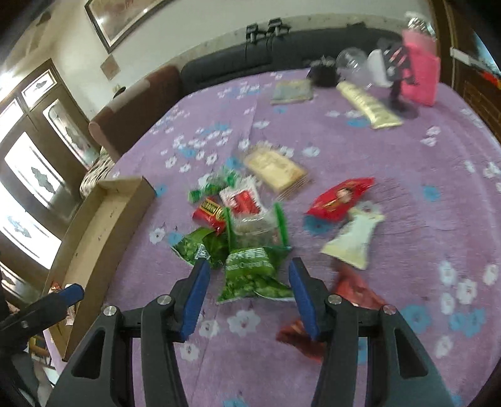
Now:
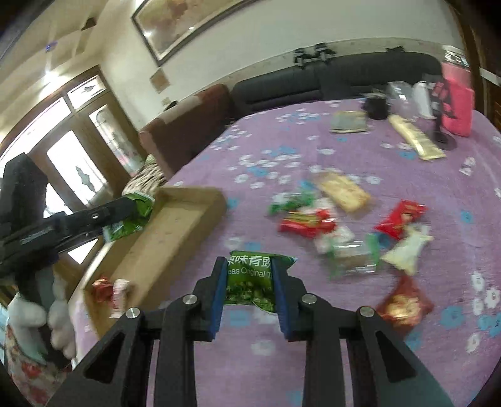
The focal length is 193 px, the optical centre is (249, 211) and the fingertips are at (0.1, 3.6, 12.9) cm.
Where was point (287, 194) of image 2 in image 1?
[211, 175]
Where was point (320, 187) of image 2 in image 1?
[247, 164]
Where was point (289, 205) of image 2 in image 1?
[211, 188]
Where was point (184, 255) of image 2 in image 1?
[112, 252]
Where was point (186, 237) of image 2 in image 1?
[111, 232]
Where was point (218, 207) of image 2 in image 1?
[143, 196]
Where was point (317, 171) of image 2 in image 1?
[246, 146]
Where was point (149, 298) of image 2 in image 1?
[86, 302]
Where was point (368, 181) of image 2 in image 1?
[305, 153]
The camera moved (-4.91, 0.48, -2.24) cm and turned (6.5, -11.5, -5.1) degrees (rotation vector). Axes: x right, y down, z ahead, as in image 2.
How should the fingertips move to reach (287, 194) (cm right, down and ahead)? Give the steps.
Same point in image 1: (211, 175)
Lens distortion: small
Without the rotation = (211, 175) rotated by (-6.5, 11.5, 5.1) degrees = (253, 196)
Disparity in x = 253 − 287 = -34 px
Pixels from centre = 253 − 249 = 4 px
Depth = (focal length × move right − pixels from centre × move ahead) ÷ disparity = (193 × (-4.91) − 4 × (-2.24)) ÷ (-34) = (-947.63 − (-8.96)) ÷ (-34) = -938.67 ÷ (-34) = 27.6 cm
Right of the camera ≈ 5.6 cm
Down from the camera ≈ -2.5 cm
Offset = (right, down, depth) − fingertips = (5.6, -2.5, 27.6) − (0.1, 3.6, 12.9) = (5.5, -6.1, 14.7) cm
Would closing now pinch that exact spot? no
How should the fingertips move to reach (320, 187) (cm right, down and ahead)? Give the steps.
Same point in image 1: (247, 164)
Lens distortion: too large to triangulate
Depth ≈ 24.6 cm
Right of the camera ≈ 9.6 cm
Down from the camera ≈ -3.3 cm
Offset = (right, down, depth) − fingertips = (9.6, -3.3, 24.6) − (0.1, 3.6, 12.9) = (9.5, -6.9, 11.7) cm
Would closing now pinch that exact spot? no
